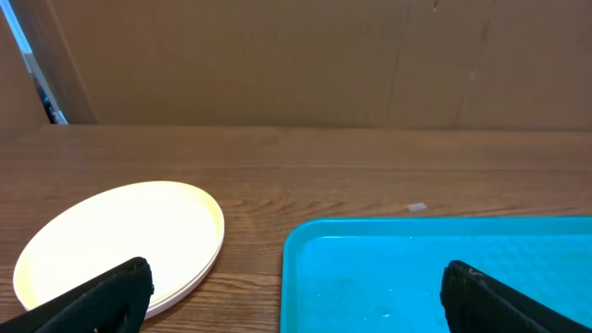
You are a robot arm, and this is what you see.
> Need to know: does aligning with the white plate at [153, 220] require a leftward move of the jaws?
Yep
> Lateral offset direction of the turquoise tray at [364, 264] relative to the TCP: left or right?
Right
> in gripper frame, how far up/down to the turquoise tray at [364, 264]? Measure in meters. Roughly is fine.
Down by 0.15 meters
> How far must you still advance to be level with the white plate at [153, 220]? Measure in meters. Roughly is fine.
Approx. 0.22 meters
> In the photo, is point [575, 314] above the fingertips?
Nope
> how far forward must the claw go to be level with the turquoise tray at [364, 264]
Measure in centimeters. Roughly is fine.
Approx. 16 centimeters
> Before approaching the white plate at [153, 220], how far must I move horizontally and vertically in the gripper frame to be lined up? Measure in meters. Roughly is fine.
Left by 0.17 meters / down by 0.14 meters
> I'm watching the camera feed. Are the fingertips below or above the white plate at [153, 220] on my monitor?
Below
